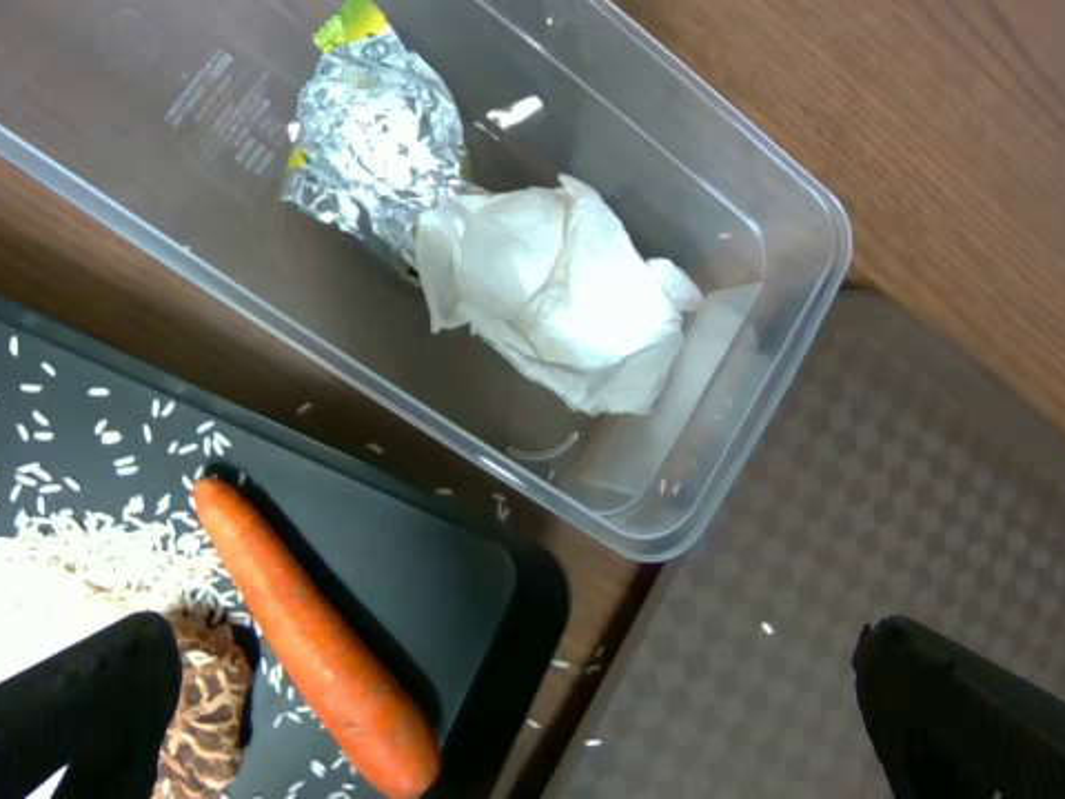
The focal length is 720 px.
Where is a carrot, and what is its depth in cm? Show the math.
Location: (358, 700)
Edge pixels: (281, 658), (340, 615)
Apparent span = √((340 - 281)² + (658 - 615)²) = 73 px
True span ≈ 2.5 cm
Depth = focal length · true span / apparent span = 720 · 2.5 / 73 = 24.7 cm
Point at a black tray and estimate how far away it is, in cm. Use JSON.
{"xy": [447, 589], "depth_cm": 28.8}
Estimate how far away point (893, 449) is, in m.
0.35
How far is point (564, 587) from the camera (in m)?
0.28
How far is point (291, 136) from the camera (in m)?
0.28
